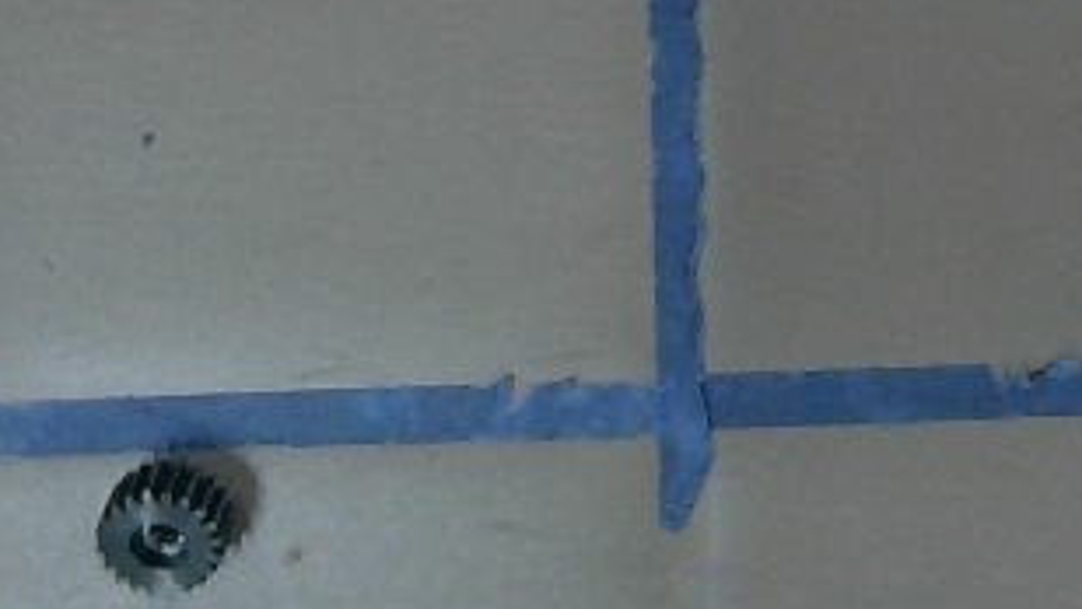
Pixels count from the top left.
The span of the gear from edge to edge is 2.8 centimeters.
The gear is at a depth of 34.0 centimeters.
